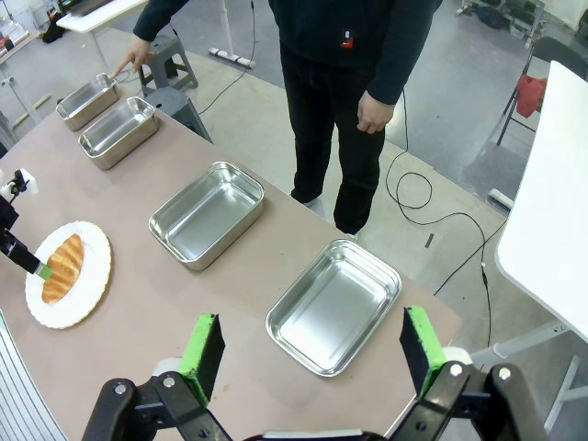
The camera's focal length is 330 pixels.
How far apart, point to point, are the container at (209, 214) and the plate at (87, 294) in centimeters? 27.1 centimetres
Find the distance between the surface at (322, 299) and the surface at (275, 90). [centimeters] 200.6 centimetres
Which is the closer of the two, the surface at (353, 265) or the surface at (320, 198)? The surface at (353, 265)
I need to know which is nearer the camera, the surface at (322, 299) or the container at (209, 214). The surface at (322, 299)
